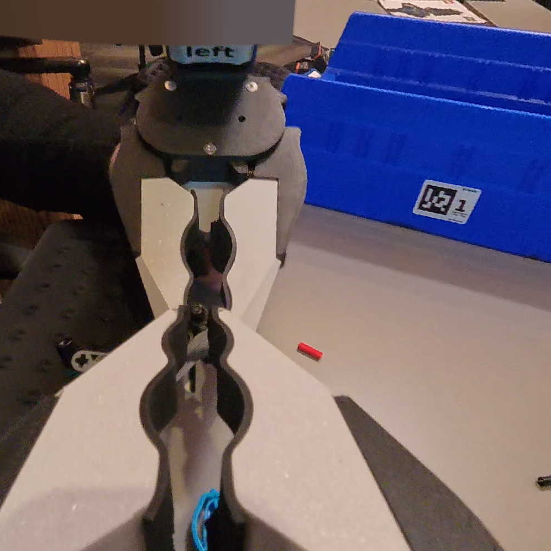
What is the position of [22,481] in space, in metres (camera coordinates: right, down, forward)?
(-0.042, 0.034, 0.063)

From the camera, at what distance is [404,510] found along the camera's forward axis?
7.0cm

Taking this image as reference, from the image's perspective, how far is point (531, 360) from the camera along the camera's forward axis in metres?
0.310

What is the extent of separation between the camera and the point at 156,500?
6.4 cm

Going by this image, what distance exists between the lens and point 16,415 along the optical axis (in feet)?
0.647

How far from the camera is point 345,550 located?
0.062m

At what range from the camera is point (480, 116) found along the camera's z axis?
346 millimetres

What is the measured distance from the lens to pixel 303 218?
413mm

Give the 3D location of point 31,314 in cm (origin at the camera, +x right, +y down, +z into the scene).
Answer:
(-15.2, 2.4, 25.3)

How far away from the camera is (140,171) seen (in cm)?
21.5

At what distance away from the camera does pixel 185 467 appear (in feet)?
0.694
